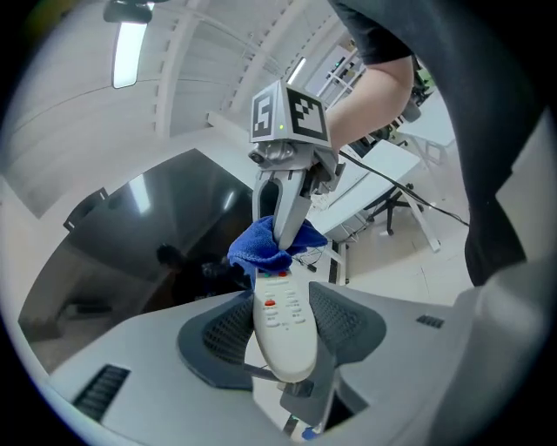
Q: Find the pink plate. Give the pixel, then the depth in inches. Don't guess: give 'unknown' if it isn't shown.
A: unknown
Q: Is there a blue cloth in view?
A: yes
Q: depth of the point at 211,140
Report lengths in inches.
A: 62.3
